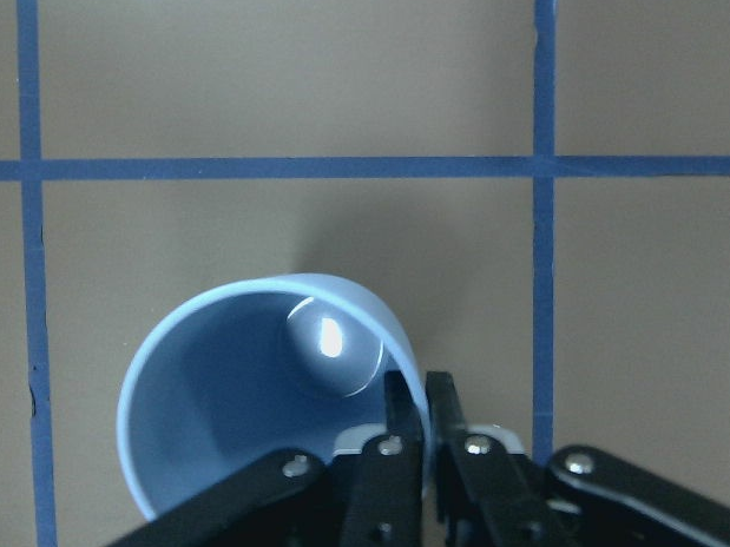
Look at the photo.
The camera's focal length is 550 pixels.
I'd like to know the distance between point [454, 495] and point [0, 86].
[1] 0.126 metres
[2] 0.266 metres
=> 2
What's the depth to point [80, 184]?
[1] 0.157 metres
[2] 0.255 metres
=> 2
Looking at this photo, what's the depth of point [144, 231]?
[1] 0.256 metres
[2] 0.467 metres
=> 1
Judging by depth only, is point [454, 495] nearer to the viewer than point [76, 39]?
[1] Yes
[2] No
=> 1
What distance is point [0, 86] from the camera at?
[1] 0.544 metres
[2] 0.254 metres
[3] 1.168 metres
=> 2
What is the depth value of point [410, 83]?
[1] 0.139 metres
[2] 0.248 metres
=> 2
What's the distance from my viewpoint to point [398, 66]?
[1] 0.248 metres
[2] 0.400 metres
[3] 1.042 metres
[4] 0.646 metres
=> 1
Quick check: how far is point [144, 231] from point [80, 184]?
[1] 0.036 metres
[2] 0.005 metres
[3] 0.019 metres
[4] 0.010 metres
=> 1
